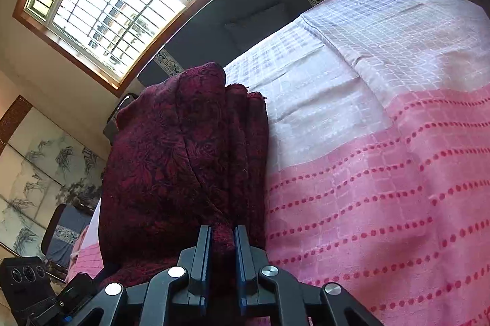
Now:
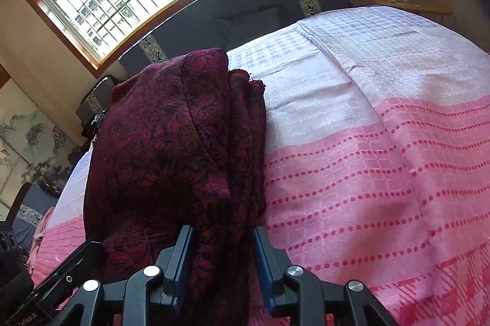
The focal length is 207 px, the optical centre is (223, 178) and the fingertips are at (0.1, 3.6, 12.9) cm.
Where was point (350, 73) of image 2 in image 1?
[355, 67]
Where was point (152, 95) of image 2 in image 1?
[150, 127]
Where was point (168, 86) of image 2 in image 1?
[163, 117]
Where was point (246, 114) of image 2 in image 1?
[242, 138]
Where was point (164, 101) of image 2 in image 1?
[160, 136]
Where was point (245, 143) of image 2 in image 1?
[239, 178]
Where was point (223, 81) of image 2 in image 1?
[218, 104]
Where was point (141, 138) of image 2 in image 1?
[142, 179]
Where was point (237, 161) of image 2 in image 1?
[234, 201]
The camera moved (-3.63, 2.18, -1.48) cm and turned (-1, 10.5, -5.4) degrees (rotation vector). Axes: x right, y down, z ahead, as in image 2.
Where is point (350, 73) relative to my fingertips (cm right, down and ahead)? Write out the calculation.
Match in image 1: (355, 67)
Lens distortion: significant, but it mostly cancels in the depth
Without the rotation = (355, 67) rotated by (1, -10.5, 5.4) degrees = (316, 83)
Parallax in x = 316 - 350 = -34 px
Pixels from centre = 316 - 223 = 93 px
Depth = (focal length * move right - pixels from centre * move ahead) / parallax = (207 * (-3.63) - 93 * (-1.48)) / (-34) = (-751.41 - (-137.64)) / (-34) = -613.77 / (-34) = 18.1 cm
Right of the camera ≈ 14.5 cm
Down from the camera ≈ -12.0 cm
From the fingertips = (right, down, depth) - fingertips = (14.5, -12.0, 18.1) - (0.1, 3.6, 12.9) = (14.4, -15.6, 5.2) cm
Between the fingers? no
